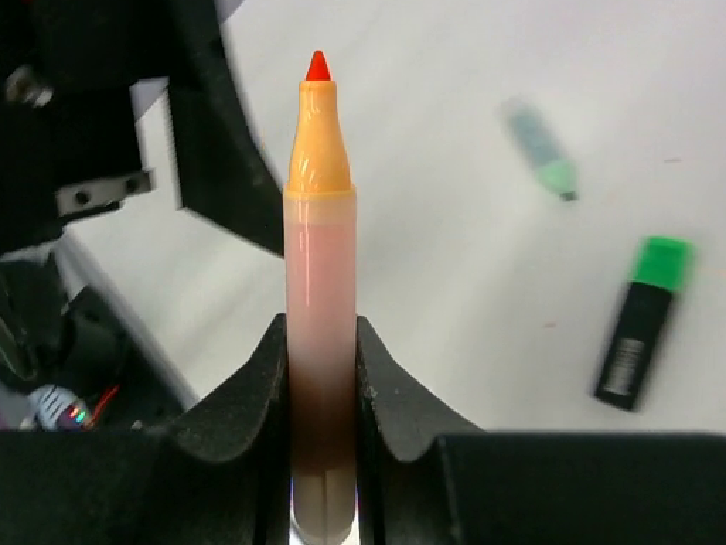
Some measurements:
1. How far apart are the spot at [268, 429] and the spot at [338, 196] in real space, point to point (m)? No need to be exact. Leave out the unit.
0.04
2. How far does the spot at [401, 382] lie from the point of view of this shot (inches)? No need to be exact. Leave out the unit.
4
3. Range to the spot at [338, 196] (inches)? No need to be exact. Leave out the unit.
4
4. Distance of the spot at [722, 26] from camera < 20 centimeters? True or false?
False
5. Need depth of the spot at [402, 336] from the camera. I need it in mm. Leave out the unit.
396
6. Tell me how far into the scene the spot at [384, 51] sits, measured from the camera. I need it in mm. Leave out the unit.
526
